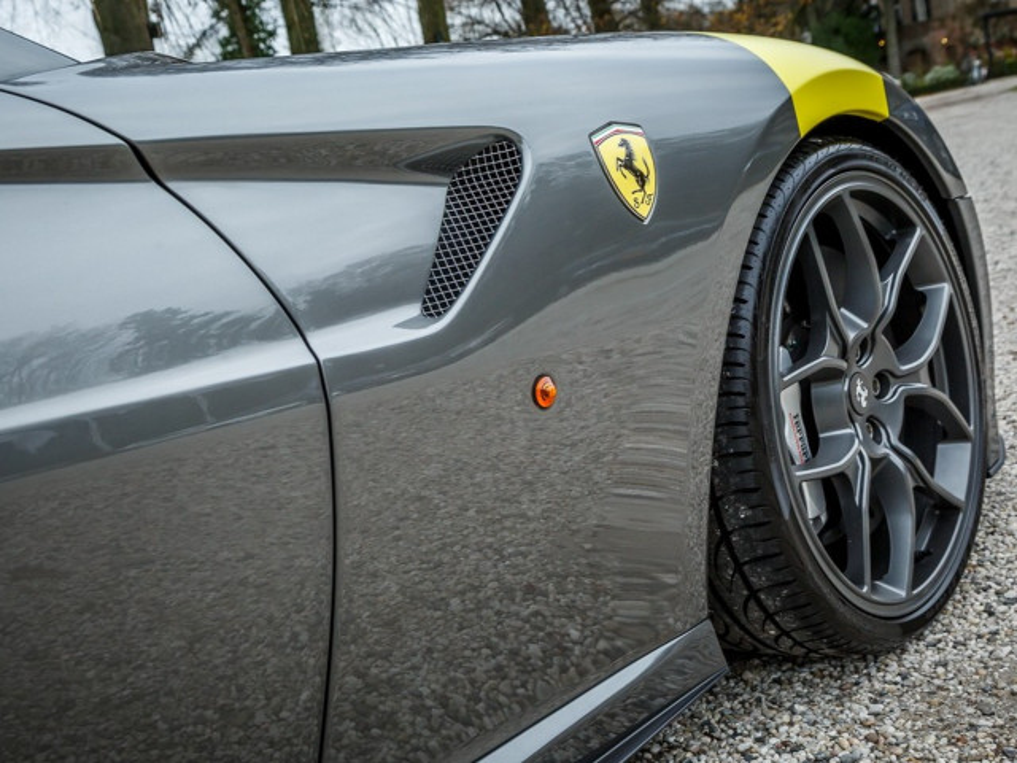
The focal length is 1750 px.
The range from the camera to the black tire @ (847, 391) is 2447 millimetres.
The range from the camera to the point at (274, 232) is 1793 millimetres.
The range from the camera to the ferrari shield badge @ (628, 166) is 2068 millimetres.
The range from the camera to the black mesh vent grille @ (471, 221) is 1927 millimetres.
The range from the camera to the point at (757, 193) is 2231 millimetres.
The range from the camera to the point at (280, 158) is 1838 millimetres.
